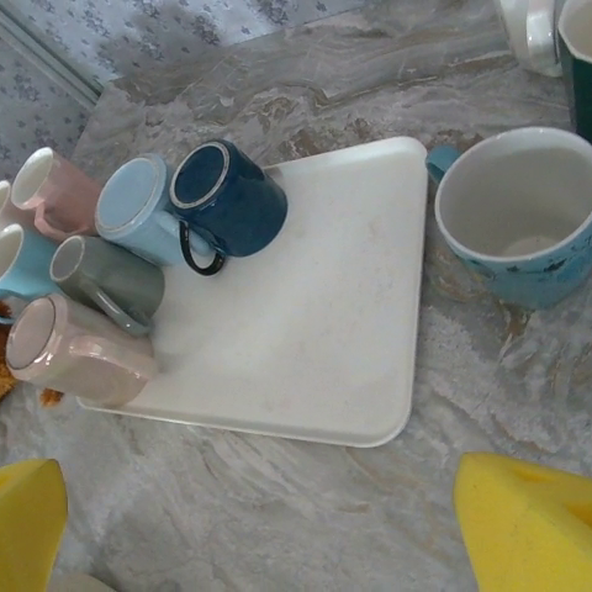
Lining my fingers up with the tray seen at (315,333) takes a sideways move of 51 mm to the right.
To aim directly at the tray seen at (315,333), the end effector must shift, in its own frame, down.
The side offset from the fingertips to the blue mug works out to 177 mm to the right.
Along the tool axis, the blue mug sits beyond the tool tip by 244 mm.
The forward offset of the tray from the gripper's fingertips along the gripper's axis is 287 mm.
